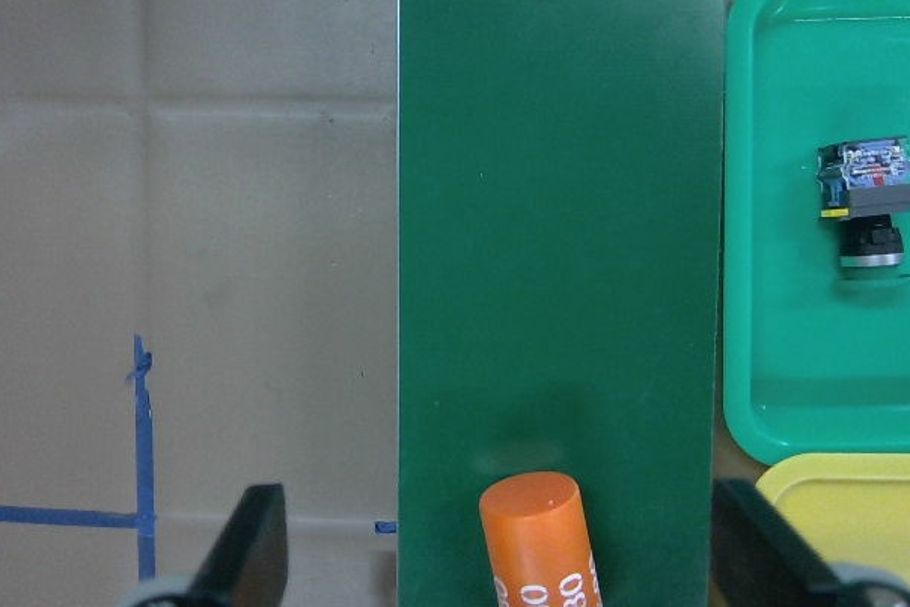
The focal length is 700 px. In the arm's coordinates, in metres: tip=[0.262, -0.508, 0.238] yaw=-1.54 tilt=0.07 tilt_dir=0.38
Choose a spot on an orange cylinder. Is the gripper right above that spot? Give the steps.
Orange cylinder: pixel (532, 512)
Where the gripper would land: (479, 360)
Error right in the image: about 0.020 m
Error up in the image: about -0.057 m
Image right, in the arm's axes = (cos(yaw), sin(yaw)) = (cos(-1.54), sin(-1.54)) = (0.031, -1.000)
Image up, in the arm's axes = (-sin(yaw), cos(yaw)) = (1.000, 0.031)
Move = error right * image right + error up * image up = 0.020 * (0.031, -1.000) + (-0.057) * (1.000, 0.031) = (-0.056, -0.022) m
Goal = tip + move = (0.262, -0.508) + (-0.056, -0.022) = (0.206, -0.530) m
Distance to move = sqrt((-0.056)^2 + (-0.022)^2) = 0.060 m
Lined up (within 0.02 m)? 0.060 >= 0.02, so no
